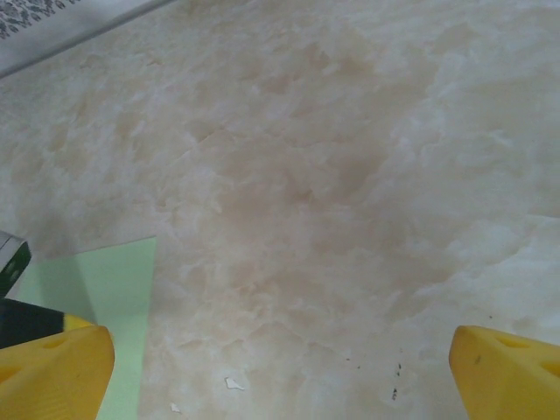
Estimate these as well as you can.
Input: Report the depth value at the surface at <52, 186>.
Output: 44.1 centimeters
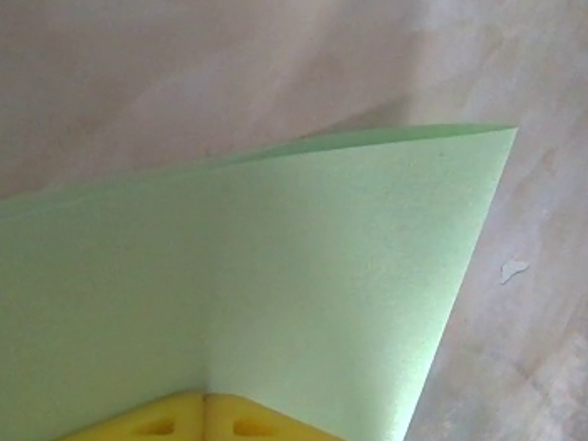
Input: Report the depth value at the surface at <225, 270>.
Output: 8.4 centimeters
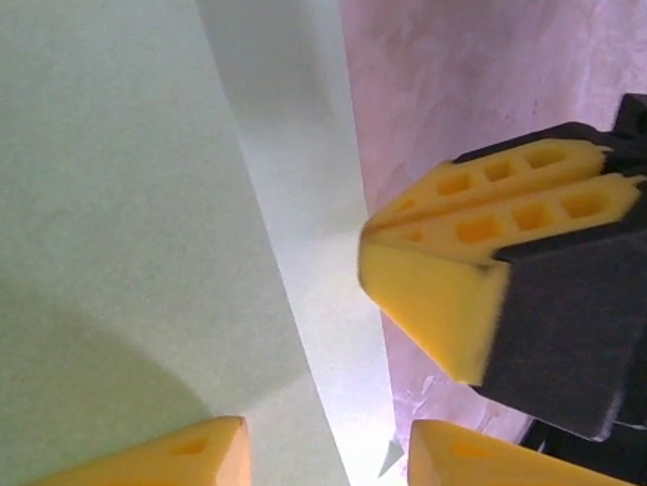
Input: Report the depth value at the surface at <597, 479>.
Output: 7.1 centimeters
